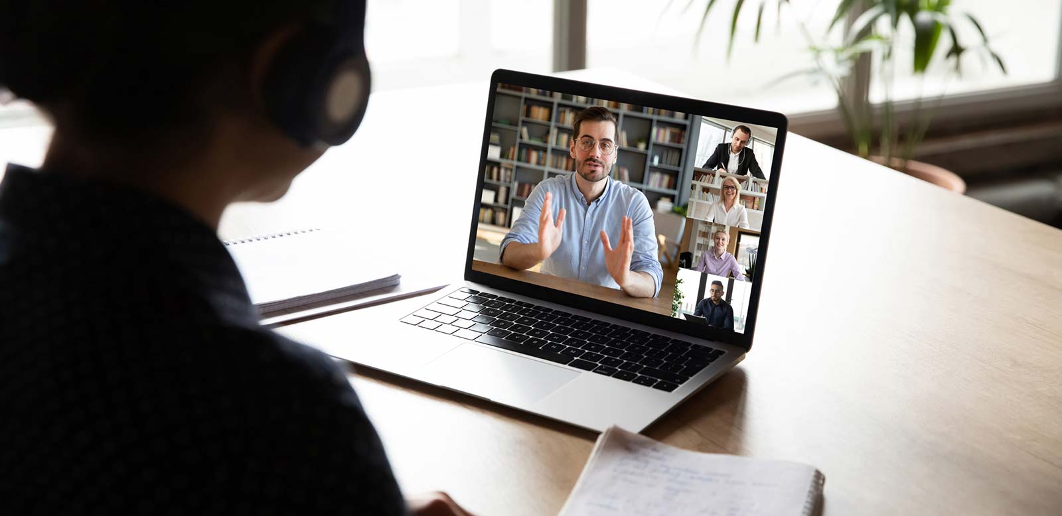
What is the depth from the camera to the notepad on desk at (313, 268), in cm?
116.7
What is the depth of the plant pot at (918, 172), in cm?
302.0
